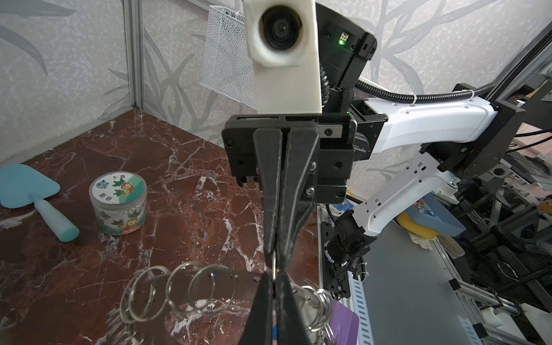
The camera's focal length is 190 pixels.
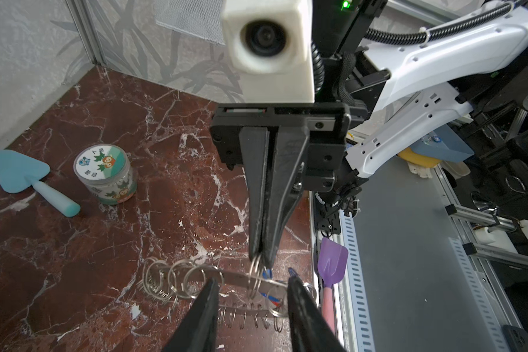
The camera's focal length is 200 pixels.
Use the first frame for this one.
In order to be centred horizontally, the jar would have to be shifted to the right.
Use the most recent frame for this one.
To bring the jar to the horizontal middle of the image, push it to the right.
